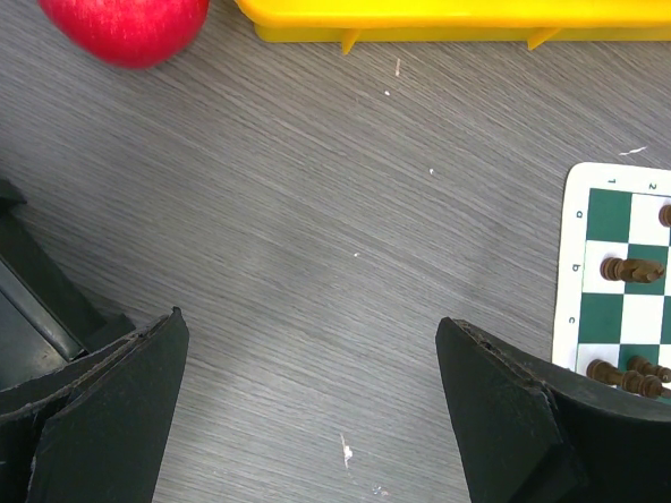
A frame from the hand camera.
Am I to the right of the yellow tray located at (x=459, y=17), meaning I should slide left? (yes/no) no
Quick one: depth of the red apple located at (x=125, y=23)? roughly 0.186 meters
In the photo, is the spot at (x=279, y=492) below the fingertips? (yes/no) yes
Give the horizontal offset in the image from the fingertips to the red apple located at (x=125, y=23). left: 0.080 meters
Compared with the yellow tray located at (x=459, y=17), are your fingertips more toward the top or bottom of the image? bottom
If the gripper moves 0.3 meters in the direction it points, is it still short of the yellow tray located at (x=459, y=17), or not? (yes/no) no
